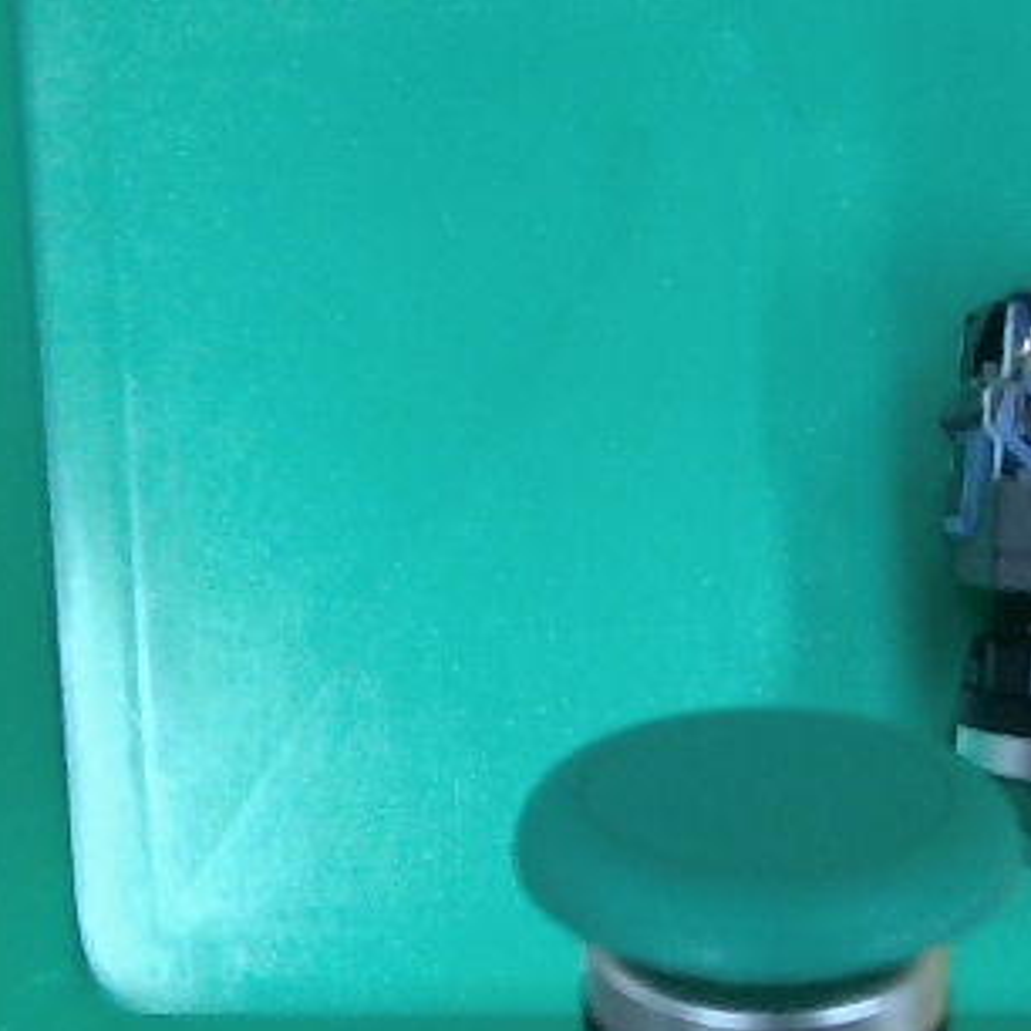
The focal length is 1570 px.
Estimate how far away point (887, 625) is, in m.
0.245
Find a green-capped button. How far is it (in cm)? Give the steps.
Pixel: (729, 847)
Edge pixels: (517, 849), (1019, 849)
Apparent size = 1019 - 517 = 502 px
Actual size: about 4.1 cm
Depth = focal length * actual size / apparent size = 1570 * 4.1 / 502 = 12.8 cm
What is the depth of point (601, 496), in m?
0.240
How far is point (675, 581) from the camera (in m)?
0.242
